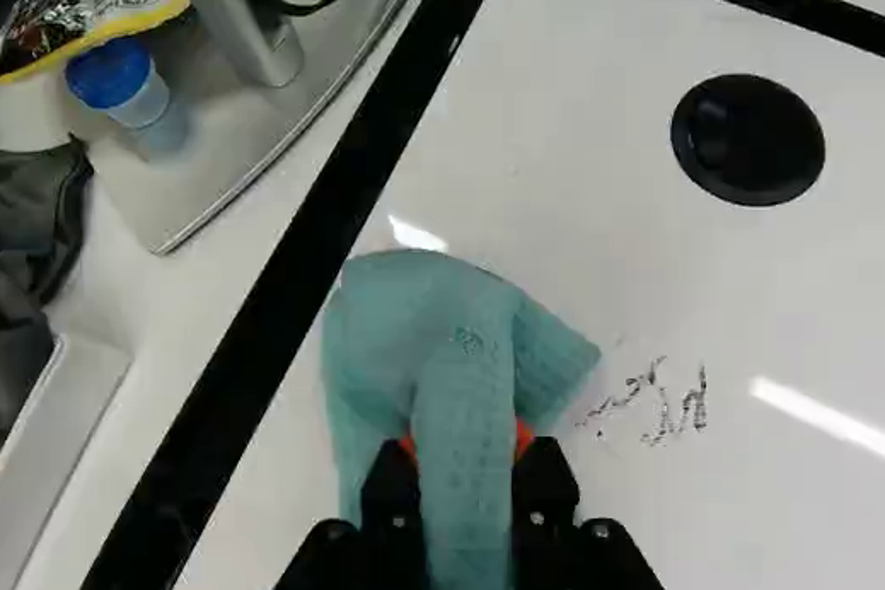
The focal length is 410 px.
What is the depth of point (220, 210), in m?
0.30
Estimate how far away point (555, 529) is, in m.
0.12
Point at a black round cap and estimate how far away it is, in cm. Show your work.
Pixel: (747, 138)
Endpoints: (670, 140), (824, 140)
Span in pixels = 824 - 670 = 154 px
Physical span: about 9.1 cm
Depth = focal length * physical span / span in pixels = 410 * 9.1 / 154 = 24.2 cm
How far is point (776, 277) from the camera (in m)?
0.22
